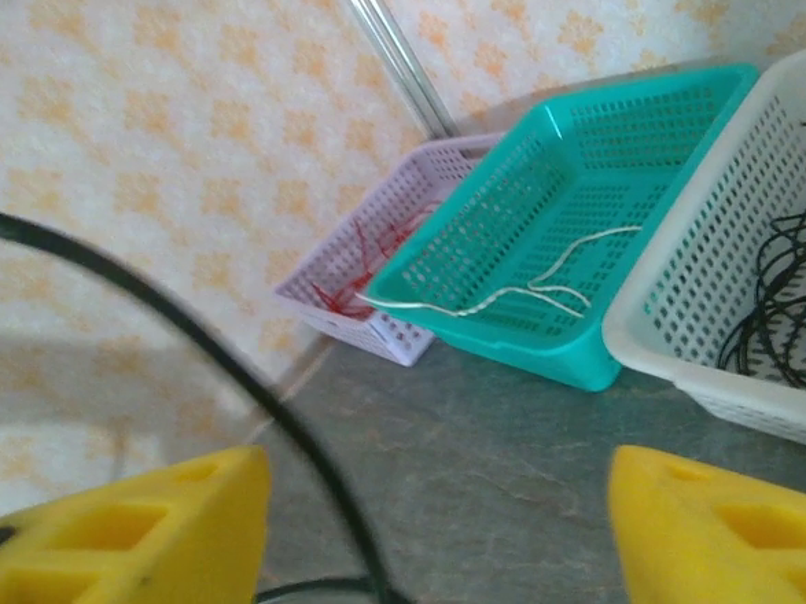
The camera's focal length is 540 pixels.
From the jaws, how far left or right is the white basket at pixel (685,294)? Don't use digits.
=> right: seventeen centimetres
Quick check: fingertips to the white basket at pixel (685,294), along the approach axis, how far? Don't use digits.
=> twenty-six centimetres
